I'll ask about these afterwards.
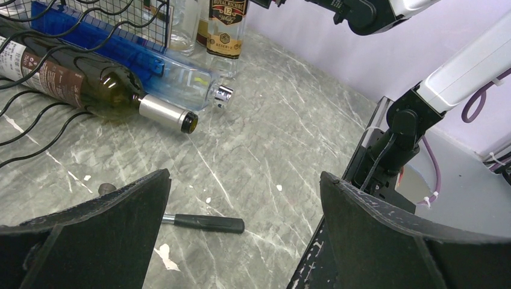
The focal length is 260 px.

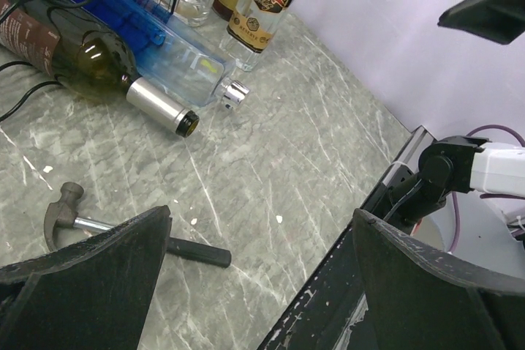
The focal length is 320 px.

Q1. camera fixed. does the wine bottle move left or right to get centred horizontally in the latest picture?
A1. right

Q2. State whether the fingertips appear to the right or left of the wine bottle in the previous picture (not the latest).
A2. right

